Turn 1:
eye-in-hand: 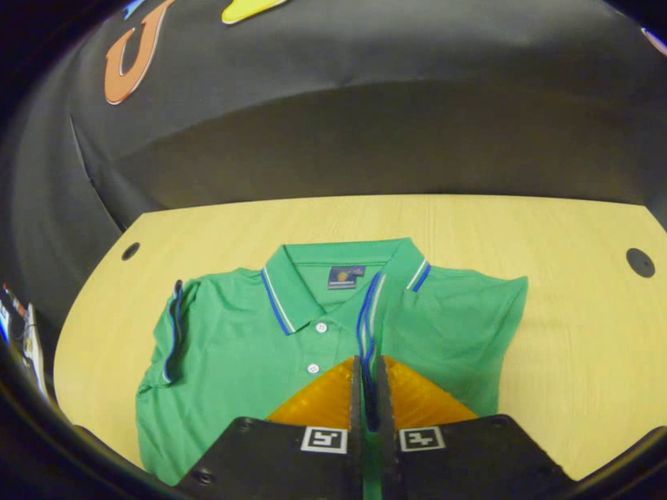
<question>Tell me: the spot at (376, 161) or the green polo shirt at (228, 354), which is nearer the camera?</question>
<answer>green polo shirt at (228, 354)</answer>
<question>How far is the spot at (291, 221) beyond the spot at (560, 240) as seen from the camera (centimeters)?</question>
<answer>14.2</answer>
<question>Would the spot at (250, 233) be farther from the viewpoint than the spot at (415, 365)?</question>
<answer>Yes.</answer>
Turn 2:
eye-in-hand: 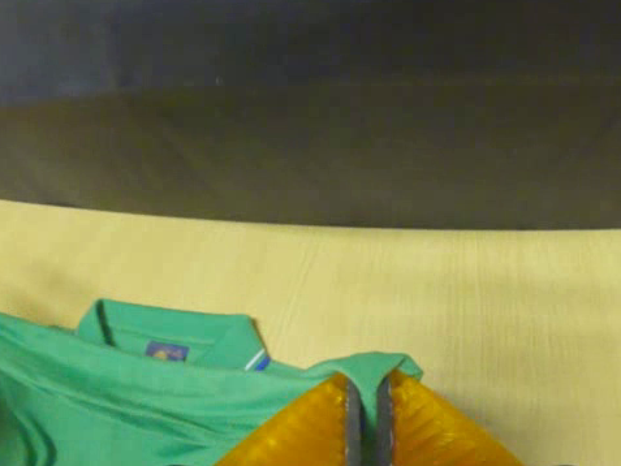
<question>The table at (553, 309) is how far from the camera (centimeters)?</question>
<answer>26.1</answer>
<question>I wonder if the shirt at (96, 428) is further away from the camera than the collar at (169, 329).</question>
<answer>No.</answer>
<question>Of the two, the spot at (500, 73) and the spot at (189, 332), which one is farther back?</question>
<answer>spot at (189, 332)</answer>
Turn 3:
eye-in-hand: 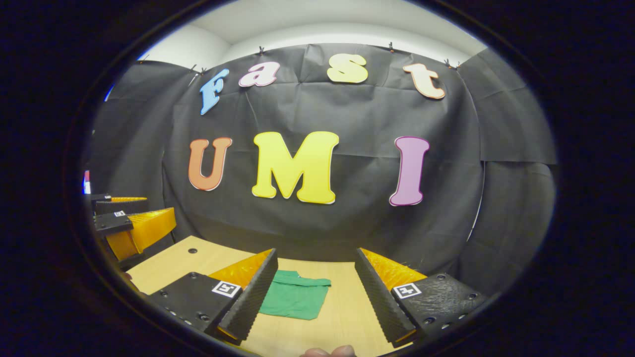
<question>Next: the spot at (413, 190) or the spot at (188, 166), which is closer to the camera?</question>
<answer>spot at (413, 190)</answer>
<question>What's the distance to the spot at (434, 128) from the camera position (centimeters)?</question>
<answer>54.8</answer>
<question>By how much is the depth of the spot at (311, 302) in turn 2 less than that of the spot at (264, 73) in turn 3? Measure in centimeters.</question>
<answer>33.8</answer>
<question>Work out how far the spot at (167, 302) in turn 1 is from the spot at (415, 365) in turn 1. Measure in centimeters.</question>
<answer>29.8</answer>
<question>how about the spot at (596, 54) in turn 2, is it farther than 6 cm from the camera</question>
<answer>Yes.</answer>
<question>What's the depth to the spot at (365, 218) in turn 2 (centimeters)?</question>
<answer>34.1</answer>
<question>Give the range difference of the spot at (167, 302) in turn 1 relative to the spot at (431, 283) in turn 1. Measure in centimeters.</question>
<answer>5.5</answer>
